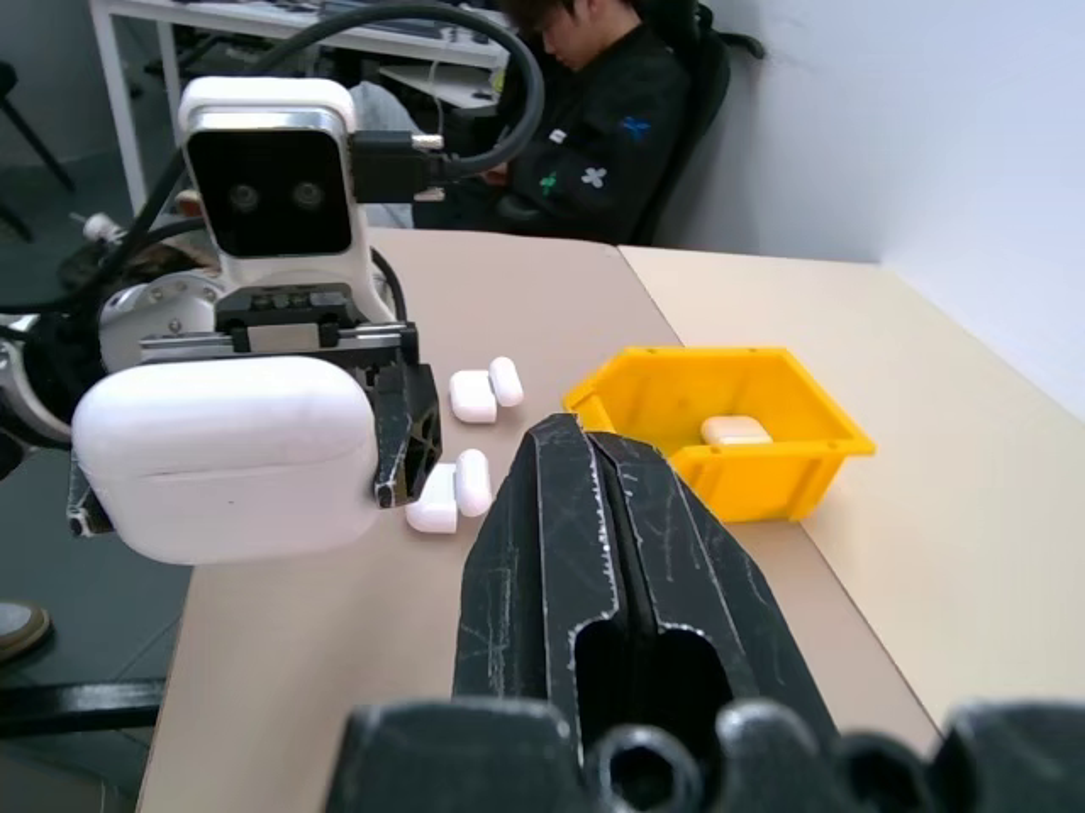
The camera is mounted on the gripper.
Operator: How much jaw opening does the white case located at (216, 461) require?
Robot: 4.7 centimeters
